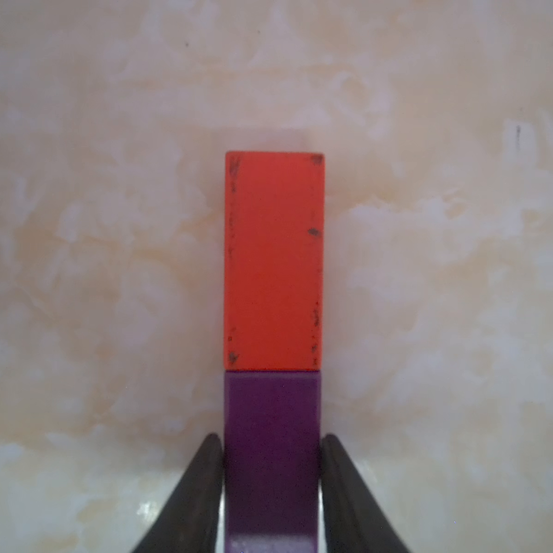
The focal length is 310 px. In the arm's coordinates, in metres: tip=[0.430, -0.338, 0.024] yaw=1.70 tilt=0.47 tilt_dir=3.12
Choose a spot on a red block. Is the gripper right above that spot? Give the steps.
Red block: pixel (273, 258)
Spot straight below the gripper: (271, 449)
Gap right in the picture: about 0.001 m
Gap up in the picture: about 0.055 m
Picture right, in the arm's axes = (cos(yaw), sin(yaw)) = (cos(1.70), sin(1.70)) = (-0.129, 0.992)
Picture up, in the arm's axes = (-sin(yaw), cos(yaw)) = (-0.992, -0.129)
Move = gap right * picture right + gap up * picture up = 0.001 * (-0.129, 0.992) + 0.055 * (-0.992, -0.129) = (-0.055, -0.006) m
Target = tip + move = (0.430, -0.338) + (-0.055, -0.006) = (0.375, -0.344) m
Distance to move = sqrt((-0.055)^2 + (-0.006)^2) = 0.055 m
Lined up (within 0.02 m)? 0.055 >= 0.02, so no
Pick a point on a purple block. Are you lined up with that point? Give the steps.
Purple block: pixel (272, 407)
Spot straight below the gripper: (271, 449)
Gap right in the picture: about 0.000 m
Gap up in the picture: about 0.015 m
Picture right, in the arm's axes = (cos(yaw), sin(yaw)) = (cos(1.70), sin(1.70)) = (-0.129, 0.992)
Picture up, in the arm's axes = (-sin(yaw), cos(yaw)) = (-0.992, -0.129)
Move = gap right * picture right + gap up * picture up = 0.000 * (-0.129, 0.992) + 0.015 * (-0.992, -0.129) = (-0.015, -0.002) m
Target = tip + move = (0.430, -0.338) + (-0.015, -0.002) = (0.415, -0.340) m
Distance to move = sqrt((-0.015)^2 + (-0.002)^2) = 0.015 m
Lined up (within 0.02 m)? 0.015 < 0.02, so yes
